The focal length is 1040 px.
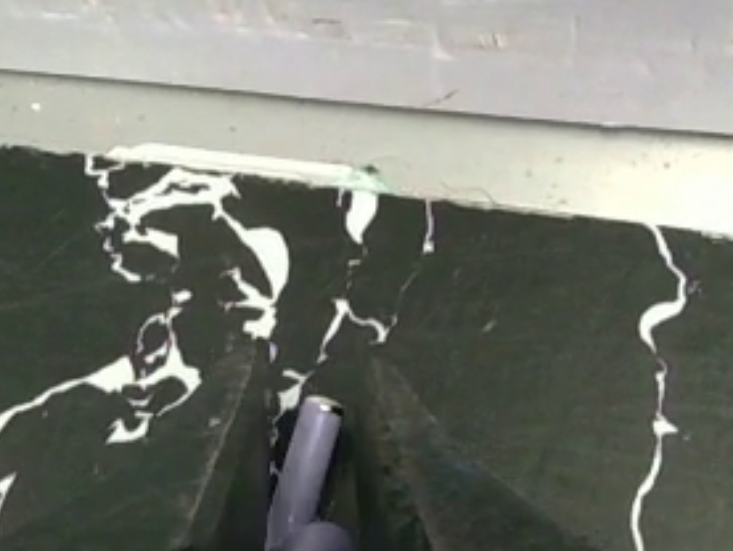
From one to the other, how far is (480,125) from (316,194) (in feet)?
0.127

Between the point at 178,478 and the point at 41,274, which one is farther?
the point at 41,274

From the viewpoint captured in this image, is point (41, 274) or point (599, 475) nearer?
point (599, 475)

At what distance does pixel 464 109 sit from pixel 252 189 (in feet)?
0.144

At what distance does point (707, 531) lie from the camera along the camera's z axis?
0.139 meters

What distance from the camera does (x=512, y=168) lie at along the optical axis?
189 millimetres

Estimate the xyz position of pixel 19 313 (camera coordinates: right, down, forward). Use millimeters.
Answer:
(-57, 6, 169)

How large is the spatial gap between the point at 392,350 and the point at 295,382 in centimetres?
1.5

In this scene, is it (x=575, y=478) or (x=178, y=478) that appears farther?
(x=575, y=478)

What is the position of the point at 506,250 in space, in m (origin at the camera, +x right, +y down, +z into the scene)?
(0.022, -0.004, 0.162)

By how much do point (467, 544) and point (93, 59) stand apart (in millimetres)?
149

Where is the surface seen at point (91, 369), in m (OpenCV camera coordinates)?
(-0.044, 0.015, 0.163)

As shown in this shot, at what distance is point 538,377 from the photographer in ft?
0.498

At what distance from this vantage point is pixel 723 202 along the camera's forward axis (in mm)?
179

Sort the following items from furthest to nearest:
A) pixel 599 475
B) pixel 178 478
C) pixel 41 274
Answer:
pixel 41 274, pixel 599 475, pixel 178 478

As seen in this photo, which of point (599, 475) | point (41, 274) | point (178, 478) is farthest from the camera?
point (41, 274)

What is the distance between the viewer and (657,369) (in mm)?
150

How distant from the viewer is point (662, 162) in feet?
0.604

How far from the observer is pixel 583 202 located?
184mm

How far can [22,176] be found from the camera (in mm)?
182

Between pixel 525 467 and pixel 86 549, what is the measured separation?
7.9 cm

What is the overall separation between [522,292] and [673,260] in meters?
0.023

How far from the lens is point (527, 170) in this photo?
0.618ft
